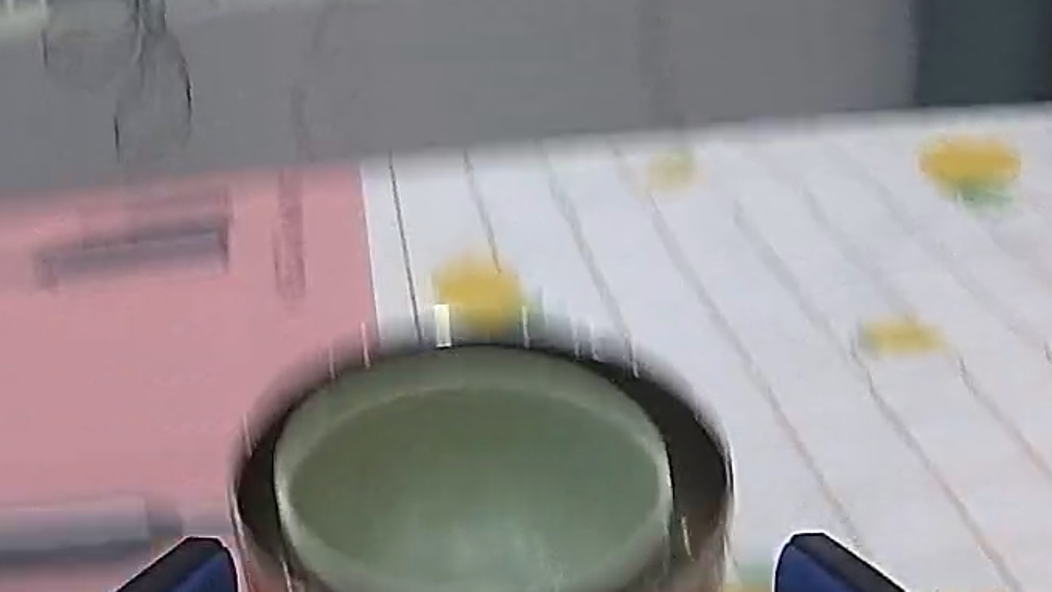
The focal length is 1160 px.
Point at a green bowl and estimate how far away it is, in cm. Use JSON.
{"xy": [477, 488], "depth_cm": 27.8}
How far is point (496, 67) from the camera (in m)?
1.71
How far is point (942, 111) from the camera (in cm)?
170.8
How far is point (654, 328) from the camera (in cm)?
55.3
